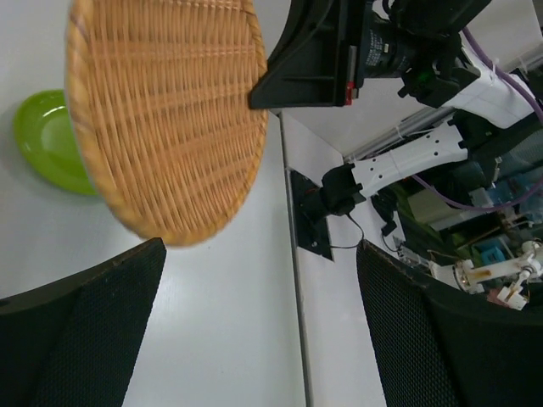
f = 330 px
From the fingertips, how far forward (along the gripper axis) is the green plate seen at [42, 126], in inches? Approx. 9.3 in.
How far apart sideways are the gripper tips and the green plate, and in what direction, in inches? Left by 10.5 in.
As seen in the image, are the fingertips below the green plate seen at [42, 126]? Yes.
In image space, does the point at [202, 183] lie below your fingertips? No.
